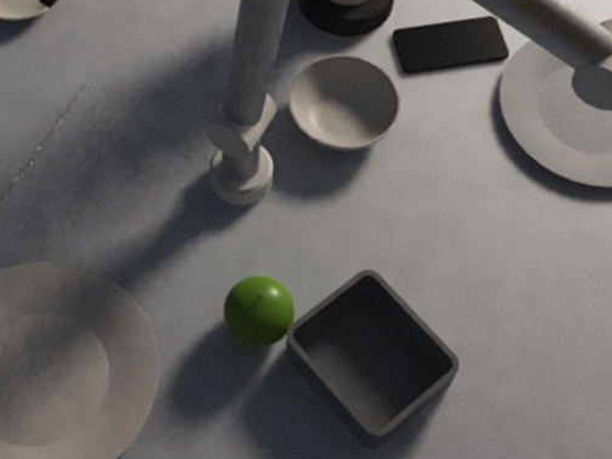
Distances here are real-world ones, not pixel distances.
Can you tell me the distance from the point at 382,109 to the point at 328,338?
0.315 metres

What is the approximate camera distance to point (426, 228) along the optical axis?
122.9 centimetres

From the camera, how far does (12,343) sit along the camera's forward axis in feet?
3.714

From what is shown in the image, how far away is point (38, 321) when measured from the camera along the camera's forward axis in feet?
3.758

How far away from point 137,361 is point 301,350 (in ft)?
0.598

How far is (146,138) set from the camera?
1.266m

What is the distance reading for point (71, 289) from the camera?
1.155m

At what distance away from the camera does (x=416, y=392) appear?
3.707 ft

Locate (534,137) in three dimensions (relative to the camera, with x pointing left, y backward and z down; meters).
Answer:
(-0.290, -1.283, -0.117)

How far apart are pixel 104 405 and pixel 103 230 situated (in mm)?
216

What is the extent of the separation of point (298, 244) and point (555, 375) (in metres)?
0.334

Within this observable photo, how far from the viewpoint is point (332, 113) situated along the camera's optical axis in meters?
1.293

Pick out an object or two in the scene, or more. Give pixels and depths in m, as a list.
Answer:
- bowl [344, 102]: 1.302 m
- bin [370, 358]: 1.146 m
- plate [33, 380]: 1.114 m
- phone [449, 44]: 1.348 m

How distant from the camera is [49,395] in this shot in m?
1.107

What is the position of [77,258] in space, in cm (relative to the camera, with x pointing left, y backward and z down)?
(26.5, -118.7, 3.4)
